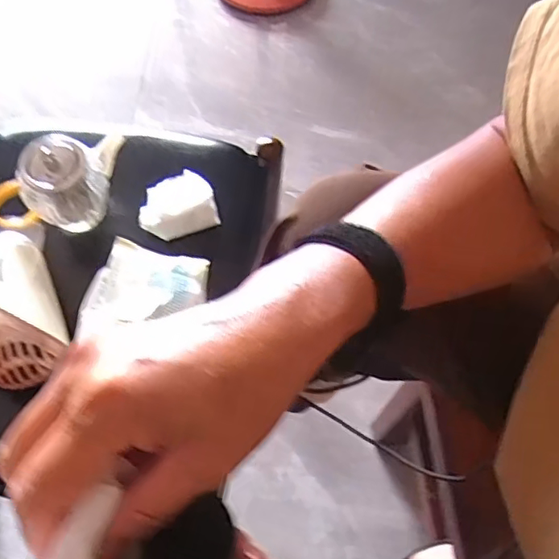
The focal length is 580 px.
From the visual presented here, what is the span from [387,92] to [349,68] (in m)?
0.120

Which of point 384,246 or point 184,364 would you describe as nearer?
point 184,364

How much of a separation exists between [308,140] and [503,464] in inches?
38.93

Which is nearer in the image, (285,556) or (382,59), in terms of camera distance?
(285,556)

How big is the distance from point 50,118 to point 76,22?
0.545m

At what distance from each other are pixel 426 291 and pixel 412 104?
1199 mm

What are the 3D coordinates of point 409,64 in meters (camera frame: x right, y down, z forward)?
(0.352, -0.584, 1.567)

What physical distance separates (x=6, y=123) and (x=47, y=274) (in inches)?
34.78

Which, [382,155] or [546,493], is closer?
[546,493]

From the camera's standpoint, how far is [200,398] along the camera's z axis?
0.210 metres

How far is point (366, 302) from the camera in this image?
25.7cm

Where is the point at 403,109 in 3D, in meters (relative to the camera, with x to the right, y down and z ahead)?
(0.298, -0.411, 1.394)

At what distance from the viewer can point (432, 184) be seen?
312 millimetres

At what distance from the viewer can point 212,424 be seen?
8.41 inches

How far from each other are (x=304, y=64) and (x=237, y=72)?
0.176 metres

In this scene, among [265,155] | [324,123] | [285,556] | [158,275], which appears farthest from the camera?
[324,123]

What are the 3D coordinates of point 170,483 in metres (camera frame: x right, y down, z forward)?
(-0.040, 0.075, 0.214)

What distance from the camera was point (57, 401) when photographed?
0.211 metres

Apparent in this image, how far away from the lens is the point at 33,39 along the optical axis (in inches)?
63.16

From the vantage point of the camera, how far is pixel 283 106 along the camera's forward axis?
4.493 feet

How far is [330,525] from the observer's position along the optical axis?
0.958m

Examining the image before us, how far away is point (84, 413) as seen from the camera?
194 millimetres

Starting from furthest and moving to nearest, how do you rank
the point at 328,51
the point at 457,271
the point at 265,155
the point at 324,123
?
the point at 328,51 → the point at 324,123 → the point at 265,155 → the point at 457,271
